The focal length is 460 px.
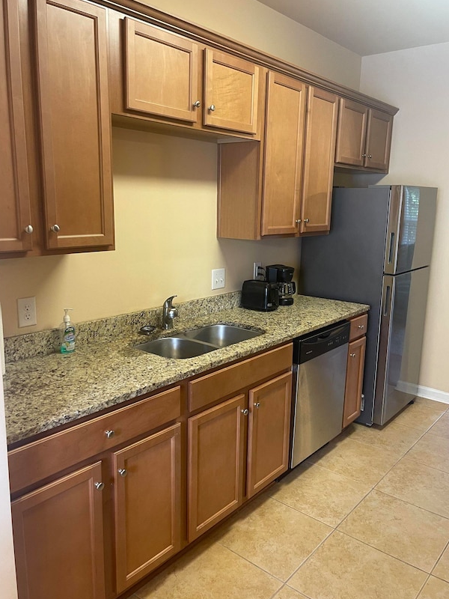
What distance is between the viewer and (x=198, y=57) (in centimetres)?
211

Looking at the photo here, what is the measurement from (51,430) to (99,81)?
4.19 feet

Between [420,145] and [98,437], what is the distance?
133 inches

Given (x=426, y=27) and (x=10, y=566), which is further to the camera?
(x=426, y=27)

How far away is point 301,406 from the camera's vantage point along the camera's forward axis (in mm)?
2661

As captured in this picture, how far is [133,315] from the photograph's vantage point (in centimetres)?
241

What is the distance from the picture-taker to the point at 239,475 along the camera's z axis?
2300mm

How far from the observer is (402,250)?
10.4ft

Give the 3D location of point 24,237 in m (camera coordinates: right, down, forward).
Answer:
(-0.70, -0.22, 1.60)

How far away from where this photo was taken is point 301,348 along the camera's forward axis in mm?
2548

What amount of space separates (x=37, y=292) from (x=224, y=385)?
92 cm

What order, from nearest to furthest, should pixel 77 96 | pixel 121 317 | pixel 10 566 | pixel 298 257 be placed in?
pixel 10 566 → pixel 77 96 → pixel 121 317 → pixel 298 257

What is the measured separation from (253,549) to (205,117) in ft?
6.78

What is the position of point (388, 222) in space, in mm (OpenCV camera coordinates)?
(1094, -519, 3072)

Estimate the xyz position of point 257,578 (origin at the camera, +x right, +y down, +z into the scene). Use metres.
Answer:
(0.15, 1.22, 2.03)

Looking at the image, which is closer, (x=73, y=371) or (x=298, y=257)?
(x=73, y=371)

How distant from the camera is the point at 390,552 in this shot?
222 centimetres

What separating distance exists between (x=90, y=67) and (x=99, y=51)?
0.25 ft

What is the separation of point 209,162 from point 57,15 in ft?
4.14

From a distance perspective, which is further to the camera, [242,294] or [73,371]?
[242,294]

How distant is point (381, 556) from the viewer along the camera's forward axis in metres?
2.19

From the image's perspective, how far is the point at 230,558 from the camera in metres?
2.14

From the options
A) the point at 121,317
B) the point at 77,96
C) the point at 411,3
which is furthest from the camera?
the point at 411,3
